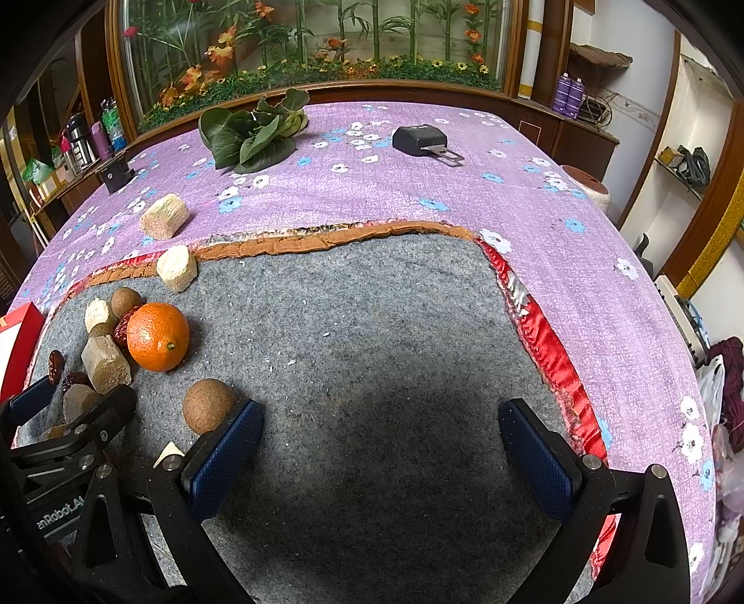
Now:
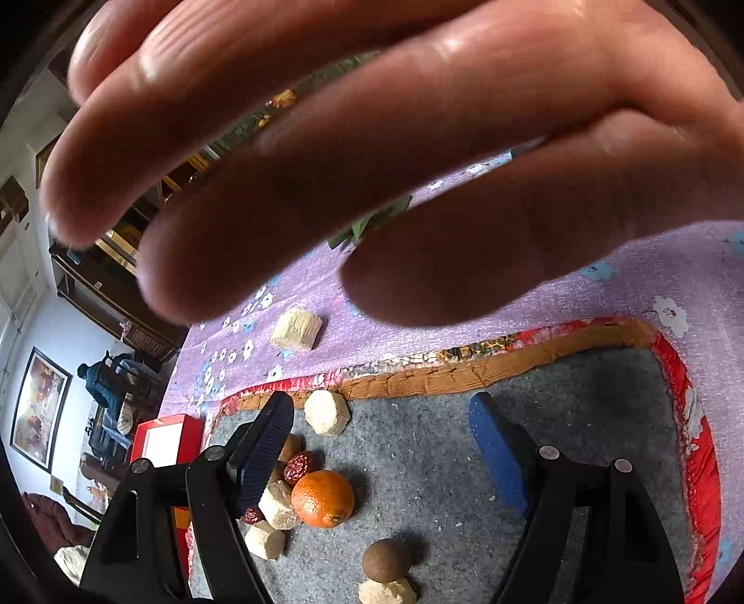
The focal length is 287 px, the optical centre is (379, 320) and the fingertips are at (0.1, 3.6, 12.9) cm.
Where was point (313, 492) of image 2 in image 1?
[151, 317]
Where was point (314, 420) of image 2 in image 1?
[164, 270]
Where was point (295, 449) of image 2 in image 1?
[135, 303]
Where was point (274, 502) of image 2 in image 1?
[98, 352]
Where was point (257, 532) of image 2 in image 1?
[77, 390]
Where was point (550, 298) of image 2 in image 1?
[390, 211]
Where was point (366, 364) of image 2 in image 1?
[223, 235]
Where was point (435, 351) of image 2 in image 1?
[287, 228]
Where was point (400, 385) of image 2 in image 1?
[250, 248]
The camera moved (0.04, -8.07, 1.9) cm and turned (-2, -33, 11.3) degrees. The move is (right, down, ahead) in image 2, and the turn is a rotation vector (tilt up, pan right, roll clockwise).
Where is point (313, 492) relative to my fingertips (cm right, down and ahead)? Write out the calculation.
In image 1: (151, 317)
Lens distortion: too large to triangulate
Depth by eye ≈ 12.5 cm
Right of the camera ≈ -3.4 cm
Down from the camera ≈ 8.8 cm
From the fingertips = (right, down, depth) - fingertips = (-3.4, 8.8, 12.5) - (0.1, 3.6, 12.9) = (-3.5, 5.2, -0.4) cm
Is that point where the fingertips would close? no
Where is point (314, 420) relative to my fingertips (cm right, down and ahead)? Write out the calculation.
In image 1: (164, 270)
Lens distortion: large, but it mostly cancels out here
Without the rotation = (164, 270) rotated by (2, 33, -11.3) degrees = (354, 291)
Parallax in y = 291 - 420 = -129 px
Pixels from centre = 291 - 320 = -29 px
Depth = (focal length · move down - pixels from centre · move ahead) / parallax = (287 · (-8.07) - (-29) · 1.9) / (-129) = (-2316.09 - (-55.1)) / (-129) = -2260.99 / (-129) = 17.5 cm
Right of the camera ≈ -4.2 cm
Down from the camera ≈ 6.5 cm
From the fingertips = (right, down, depth) - fingertips = (-4.2, 6.5, 17.5) - (0.1, 3.6, 12.9) = (-4.3, 2.9, 4.6) cm
Is that point where the fingertips would close? no
